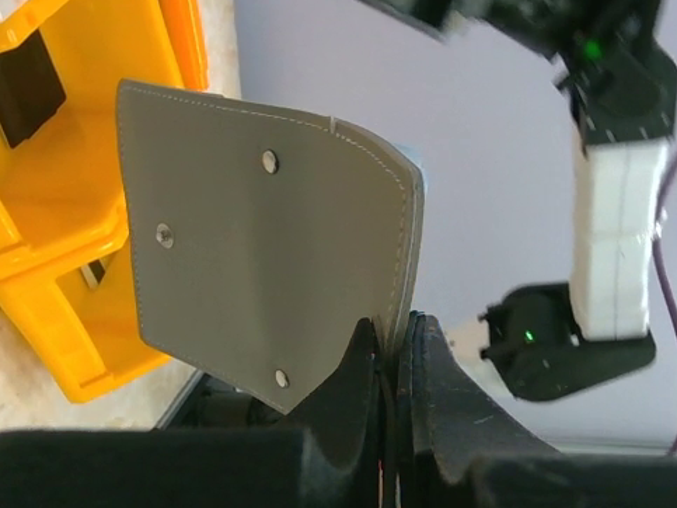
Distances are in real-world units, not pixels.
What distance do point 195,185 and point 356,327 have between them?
79 mm

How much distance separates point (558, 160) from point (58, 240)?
65.3 cm

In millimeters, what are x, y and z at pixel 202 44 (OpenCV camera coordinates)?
(-125, -196, 579)

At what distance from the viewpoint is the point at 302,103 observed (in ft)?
2.723

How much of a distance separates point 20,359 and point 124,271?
10.4 cm

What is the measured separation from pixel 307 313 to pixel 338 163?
0.136 ft

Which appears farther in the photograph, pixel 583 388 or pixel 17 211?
pixel 583 388

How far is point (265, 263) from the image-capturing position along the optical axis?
17.2 centimetres

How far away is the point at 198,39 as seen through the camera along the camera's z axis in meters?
0.569

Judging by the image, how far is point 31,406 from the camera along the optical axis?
0.416 meters

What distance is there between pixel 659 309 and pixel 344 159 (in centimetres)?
85.1

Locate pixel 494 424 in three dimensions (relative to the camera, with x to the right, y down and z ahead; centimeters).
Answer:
(2.2, 2.4, 8.3)

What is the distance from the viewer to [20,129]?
38.6 cm

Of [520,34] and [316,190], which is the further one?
[520,34]

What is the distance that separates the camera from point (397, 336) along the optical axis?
5.00 inches

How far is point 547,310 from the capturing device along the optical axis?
518 millimetres

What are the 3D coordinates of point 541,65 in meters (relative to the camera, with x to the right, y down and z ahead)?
(0.262, -0.243, 0.755)

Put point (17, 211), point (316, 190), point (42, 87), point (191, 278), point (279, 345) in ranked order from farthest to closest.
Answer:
point (42, 87) > point (17, 211) > point (191, 278) > point (279, 345) > point (316, 190)

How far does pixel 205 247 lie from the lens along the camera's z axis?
188 mm

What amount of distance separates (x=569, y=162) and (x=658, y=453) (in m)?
0.504

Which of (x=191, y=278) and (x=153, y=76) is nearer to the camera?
(x=191, y=278)

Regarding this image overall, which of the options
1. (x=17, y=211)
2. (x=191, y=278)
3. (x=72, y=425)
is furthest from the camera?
(x=72, y=425)

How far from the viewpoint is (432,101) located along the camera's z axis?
2.624ft
